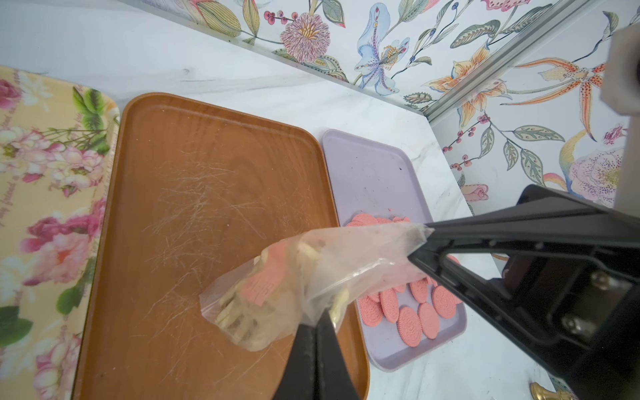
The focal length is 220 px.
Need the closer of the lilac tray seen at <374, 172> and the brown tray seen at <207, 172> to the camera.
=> the brown tray
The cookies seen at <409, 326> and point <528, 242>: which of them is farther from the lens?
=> the cookies seen at <409, 326>
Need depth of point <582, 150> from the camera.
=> 17.9 inches
